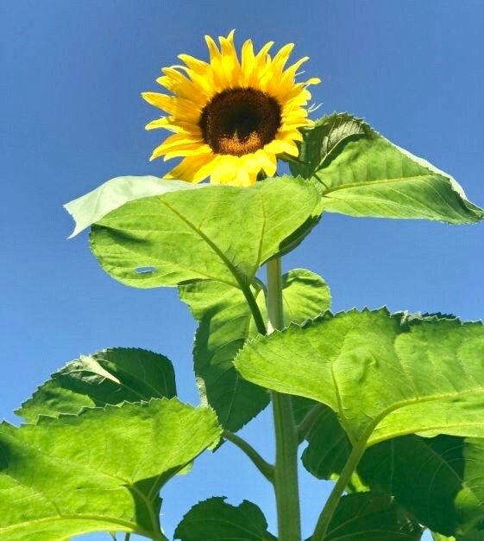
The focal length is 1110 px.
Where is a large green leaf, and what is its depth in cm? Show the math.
Position in the image: (204, 232)
Endpoints: (94, 253), (318, 210)
Size in the image = √((318 - 94)² + (253 - 210)²) = 228 px
Physical size ≈ 24.0 cm
Distance = focal length × physical size / size in the image = 1110 × 24.0 / 228 = 116.8 cm
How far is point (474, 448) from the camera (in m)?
1.227
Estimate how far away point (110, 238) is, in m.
1.245
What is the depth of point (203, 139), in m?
1.523
